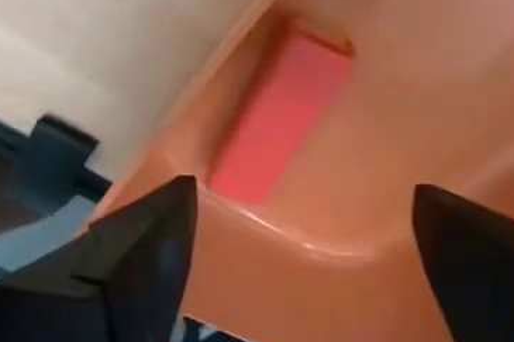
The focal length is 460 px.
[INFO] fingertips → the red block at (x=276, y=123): 5.2 cm
